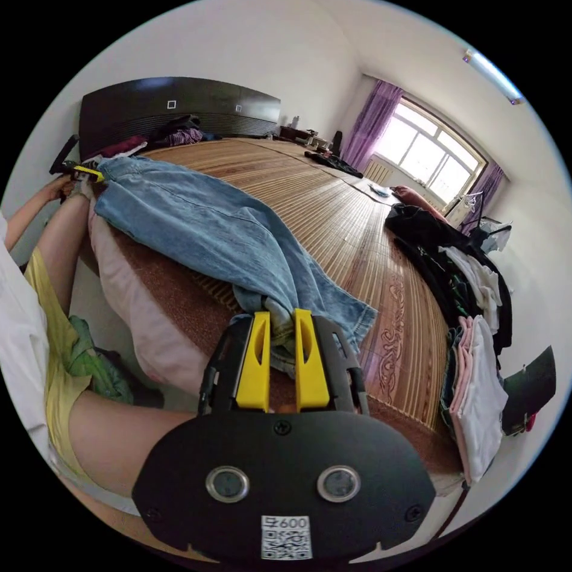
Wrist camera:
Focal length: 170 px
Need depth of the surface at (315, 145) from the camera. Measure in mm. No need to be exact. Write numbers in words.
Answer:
Two thousand one hundred fourteen millimetres
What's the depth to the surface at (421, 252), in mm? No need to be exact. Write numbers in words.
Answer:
Five hundred twenty-eight millimetres
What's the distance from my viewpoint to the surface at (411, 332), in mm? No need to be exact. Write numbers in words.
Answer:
Two hundred sixty-one millimetres
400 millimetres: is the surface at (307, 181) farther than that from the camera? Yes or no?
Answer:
Yes
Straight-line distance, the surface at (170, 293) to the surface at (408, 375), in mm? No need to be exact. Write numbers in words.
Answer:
Three hundred eighty-nine millimetres
